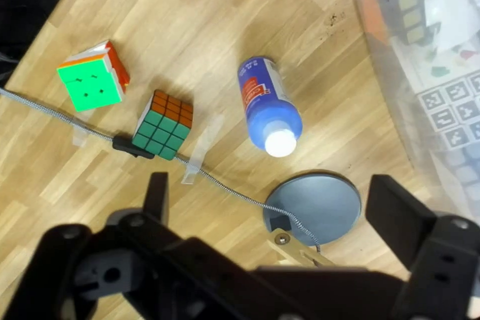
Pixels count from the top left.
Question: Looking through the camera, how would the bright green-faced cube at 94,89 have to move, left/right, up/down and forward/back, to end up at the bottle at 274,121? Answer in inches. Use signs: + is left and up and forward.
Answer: (-7.2, -1.6, -3.4)

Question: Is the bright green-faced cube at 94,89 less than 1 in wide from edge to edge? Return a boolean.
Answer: false

